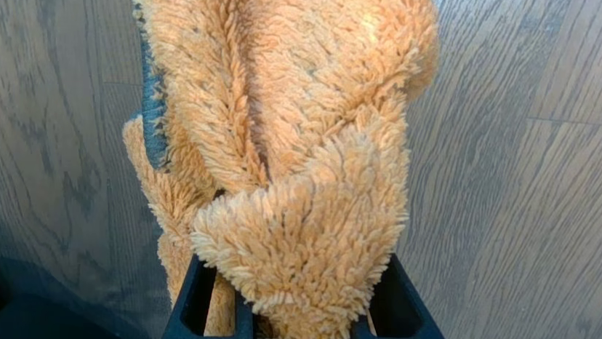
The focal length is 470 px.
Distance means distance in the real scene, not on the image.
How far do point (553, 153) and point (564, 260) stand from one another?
10.7 cm

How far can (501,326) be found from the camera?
466 millimetres

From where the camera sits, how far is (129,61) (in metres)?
0.38

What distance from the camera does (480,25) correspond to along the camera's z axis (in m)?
0.36

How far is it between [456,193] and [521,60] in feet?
0.37

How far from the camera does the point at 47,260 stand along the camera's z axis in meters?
0.44

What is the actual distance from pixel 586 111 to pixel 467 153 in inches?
3.58

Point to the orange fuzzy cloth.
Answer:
(289,89)

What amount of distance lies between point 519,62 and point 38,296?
495 mm

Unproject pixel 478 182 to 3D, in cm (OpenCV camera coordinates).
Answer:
(14.6, 1.2, 40.9)

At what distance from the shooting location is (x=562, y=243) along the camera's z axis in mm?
435

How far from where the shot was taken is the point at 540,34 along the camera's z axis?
36.8 centimetres

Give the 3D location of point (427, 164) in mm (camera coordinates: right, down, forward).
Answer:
(103, -3, 402)

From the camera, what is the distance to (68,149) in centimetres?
40.3

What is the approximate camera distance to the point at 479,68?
37.5 centimetres
